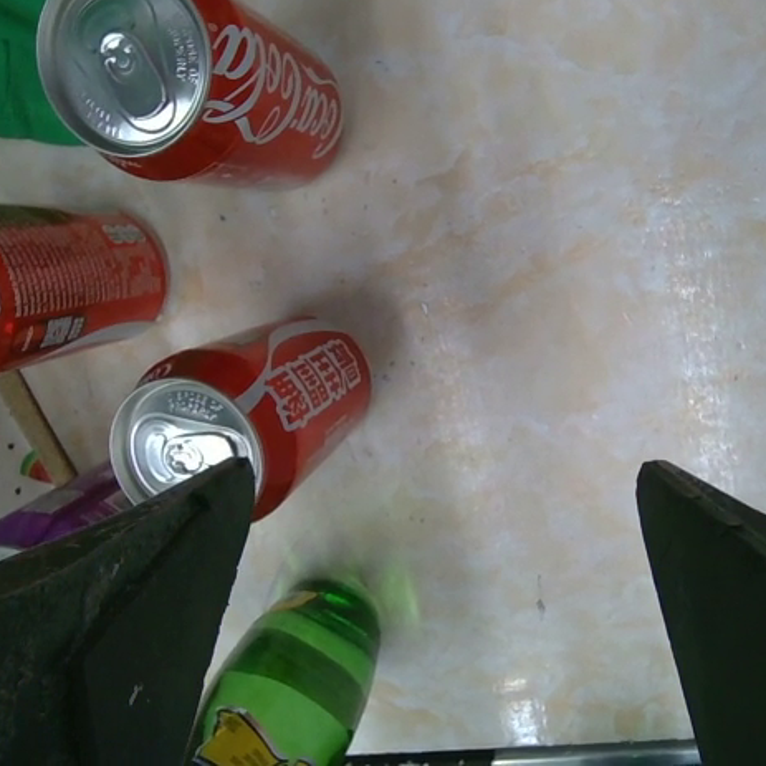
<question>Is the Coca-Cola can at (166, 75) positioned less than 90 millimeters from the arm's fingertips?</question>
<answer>nope</answer>
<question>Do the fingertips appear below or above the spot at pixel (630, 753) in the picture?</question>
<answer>above</answer>
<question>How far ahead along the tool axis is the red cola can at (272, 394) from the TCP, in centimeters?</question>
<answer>5.4</answer>
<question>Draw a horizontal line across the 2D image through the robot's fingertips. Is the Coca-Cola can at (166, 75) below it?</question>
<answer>nope</answer>
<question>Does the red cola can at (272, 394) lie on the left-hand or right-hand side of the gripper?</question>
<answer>left</answer>
